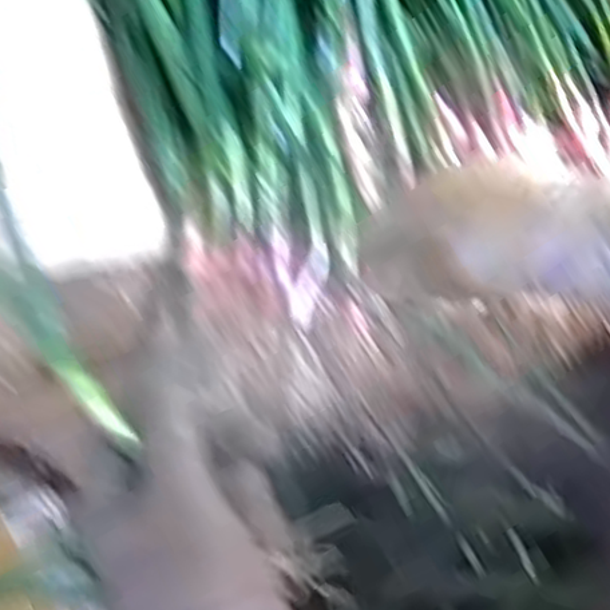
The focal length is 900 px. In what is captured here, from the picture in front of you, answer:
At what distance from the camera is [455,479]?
0.570 meters

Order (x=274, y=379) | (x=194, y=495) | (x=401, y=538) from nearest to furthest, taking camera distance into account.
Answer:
(x=194, y=495)
(x=274, y=379)
(x=401, y=538)

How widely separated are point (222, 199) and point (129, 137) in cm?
6.6

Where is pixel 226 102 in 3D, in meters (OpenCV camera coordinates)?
(-0.045, -0.117, 0.517)

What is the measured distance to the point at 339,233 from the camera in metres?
0.524

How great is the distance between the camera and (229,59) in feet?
1.709

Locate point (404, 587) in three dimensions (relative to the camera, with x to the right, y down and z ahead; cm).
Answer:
(6.3, 17.3, 56.8)

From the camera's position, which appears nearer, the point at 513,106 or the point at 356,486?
the point at 513,106

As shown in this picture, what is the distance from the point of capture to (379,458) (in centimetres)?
59.3

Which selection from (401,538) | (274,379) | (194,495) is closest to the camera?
(194,495)

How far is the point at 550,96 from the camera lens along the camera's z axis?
1.874 feet

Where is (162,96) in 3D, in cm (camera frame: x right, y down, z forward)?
(-8.1, -11.9, 51.4)

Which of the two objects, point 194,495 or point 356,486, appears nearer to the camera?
point 194,495

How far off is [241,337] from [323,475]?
12.9 centimetres

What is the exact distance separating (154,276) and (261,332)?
0.068 metres

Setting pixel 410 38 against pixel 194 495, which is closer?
pixel 194 495

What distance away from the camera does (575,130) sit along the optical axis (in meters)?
0.570

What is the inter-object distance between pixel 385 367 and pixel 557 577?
16.3 cm

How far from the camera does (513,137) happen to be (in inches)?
20.66

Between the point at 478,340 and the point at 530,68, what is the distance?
182 mm

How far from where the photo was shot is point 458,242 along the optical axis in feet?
1.270

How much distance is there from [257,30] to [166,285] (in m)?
0.156

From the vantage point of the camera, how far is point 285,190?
520 millimetres
